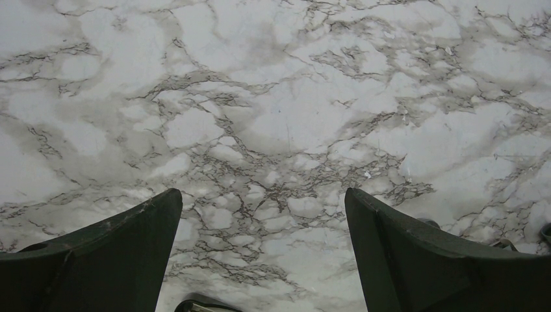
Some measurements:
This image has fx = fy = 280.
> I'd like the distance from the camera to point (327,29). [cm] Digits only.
33.6
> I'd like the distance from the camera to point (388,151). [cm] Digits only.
33.5
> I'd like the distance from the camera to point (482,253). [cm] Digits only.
6.1
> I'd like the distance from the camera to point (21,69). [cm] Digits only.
26.9
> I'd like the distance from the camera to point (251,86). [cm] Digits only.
31.1
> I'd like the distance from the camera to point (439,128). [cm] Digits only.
35.2
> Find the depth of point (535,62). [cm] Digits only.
39.3
